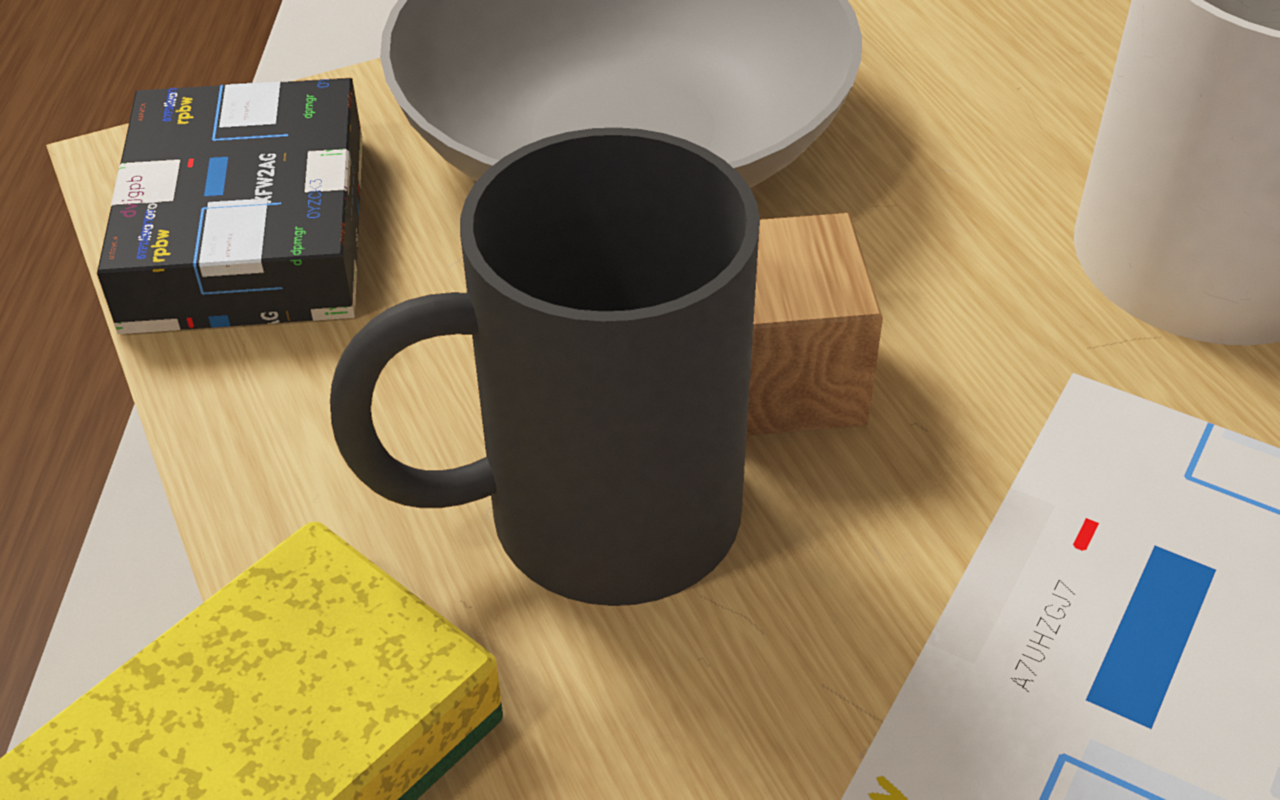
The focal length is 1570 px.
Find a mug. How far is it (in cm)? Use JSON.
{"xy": [585, 389], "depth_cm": 35.0}
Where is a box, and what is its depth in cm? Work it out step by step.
Location: (235, 207)
Edges: (109, 213), (359, 198)
Span in pixels = √((359 − 109)² + (213 − 198)²) = 250 px
True span ≈ 7.5 cm
Distance from the camera = focal length × true span ÷ span in pixels = 1570 × 7.5 ÷ 250 = 47.1 cm
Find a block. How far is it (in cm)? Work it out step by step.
Location: (812, 327)
Edges: (811, 429), (824, 215)
Span in pixels = √((824 − 811)² + (429 − 215)²) = 214 px
True span ≈ 6.1 cm
Distance from the camera = focal length × true span ÷ span in pixels = 1570 × 6.1 ÷ 214 = 44.8 cm
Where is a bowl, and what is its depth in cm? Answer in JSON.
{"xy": [622, 73], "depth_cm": 56.5}
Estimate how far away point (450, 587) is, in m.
0.41
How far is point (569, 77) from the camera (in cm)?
56.3
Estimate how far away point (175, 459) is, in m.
0.44
